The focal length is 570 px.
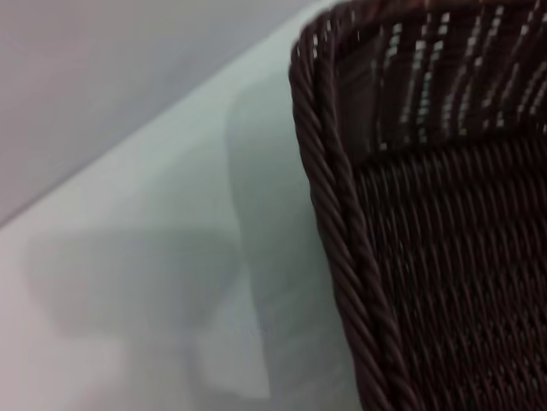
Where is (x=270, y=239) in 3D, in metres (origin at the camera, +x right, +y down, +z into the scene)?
(-0.002, 0.020, 0.337)

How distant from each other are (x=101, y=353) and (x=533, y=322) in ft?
0.80

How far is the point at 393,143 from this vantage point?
1.202 ft

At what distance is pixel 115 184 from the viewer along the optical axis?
33.9 centimetres

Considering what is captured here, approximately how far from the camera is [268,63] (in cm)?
36.3

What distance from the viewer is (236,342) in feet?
1.02

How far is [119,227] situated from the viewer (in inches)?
12.99

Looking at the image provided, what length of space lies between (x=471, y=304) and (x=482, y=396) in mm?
51

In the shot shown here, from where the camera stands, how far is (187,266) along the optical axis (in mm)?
325

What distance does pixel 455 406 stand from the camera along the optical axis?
32.0cm

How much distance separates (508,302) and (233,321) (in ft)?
0.53

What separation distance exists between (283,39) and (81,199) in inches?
6.24

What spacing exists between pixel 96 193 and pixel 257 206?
9.5cm

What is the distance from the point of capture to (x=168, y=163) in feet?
1.14

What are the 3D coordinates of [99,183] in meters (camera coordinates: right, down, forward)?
(-0.103, -0.013, 0.338)

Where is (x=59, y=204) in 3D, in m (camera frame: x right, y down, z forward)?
(-0.124, -0.001, 0.332)

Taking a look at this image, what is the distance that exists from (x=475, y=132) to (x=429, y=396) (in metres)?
0.17

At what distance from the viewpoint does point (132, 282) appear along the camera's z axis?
31.9cm
